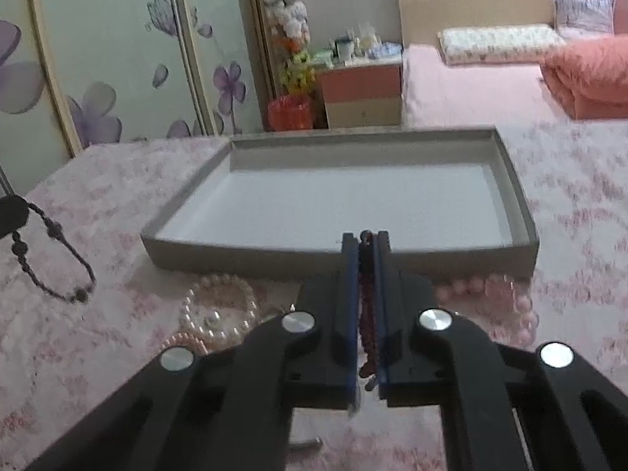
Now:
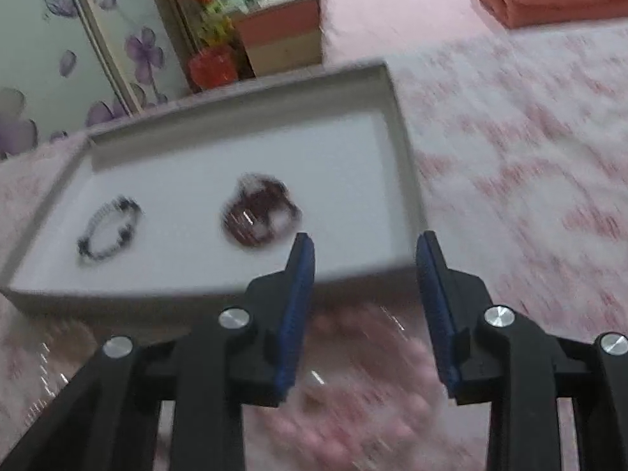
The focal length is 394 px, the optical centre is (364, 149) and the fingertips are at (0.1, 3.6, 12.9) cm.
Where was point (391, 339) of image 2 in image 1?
[505, 297]
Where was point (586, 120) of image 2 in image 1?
out of view
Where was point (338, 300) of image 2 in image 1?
[474, 268]
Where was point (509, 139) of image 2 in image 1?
[580, 193]
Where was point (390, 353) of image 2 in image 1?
[504, 305]
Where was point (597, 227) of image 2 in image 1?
out of view
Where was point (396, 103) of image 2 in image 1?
[505, 157]
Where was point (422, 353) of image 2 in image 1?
[527, 304]
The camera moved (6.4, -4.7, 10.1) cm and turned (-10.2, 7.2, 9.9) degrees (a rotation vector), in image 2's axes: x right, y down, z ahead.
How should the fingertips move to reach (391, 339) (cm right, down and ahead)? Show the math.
Same point in image 1: (505, 297)
Lens distortion: noticeable, but triangulation still works here
With the camera's turn undone = (505, 297) rotated by (10.2, -7.2, -9.9) degrees = (462, 198)
Disparity in y = 198 - 339 = -141 px
Pixels from centre = 198 - 149 = 49 px
Depth = (focal length × move down - pixels from centre × move ahead) / disparity = (394 × (-4.7) - 49 × 10.1) / (-141) = (-1851.8 - 494.9) / (-141) = -2346.7 / (-141) = 16.6 cm
Right of the camera ≈ 1.2 cm
Down from the camera ≈ 8.8 cm
Offset = (right, down, depth) - fingertips = (1.2, 8.8, 16.6) - (0.1, 3.6, 12.9) = (1.1, 5.2, 3.7) cm
Between the fingers? no
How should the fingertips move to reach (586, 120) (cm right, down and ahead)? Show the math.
Same point in image 1: out of view, so can't triangulate
Depth ≈ 26.6 cm
Right of the camera ≈ 17.0 cm
Down from the camera ≈ -2.2 cm
Offset = (right, down, depth) - fingertips = (17.0, -2.2, 26.6) - (0.1, 3.6, 12.9) = (16.9, -5.8, 13.7) cm
Between the fingers? no
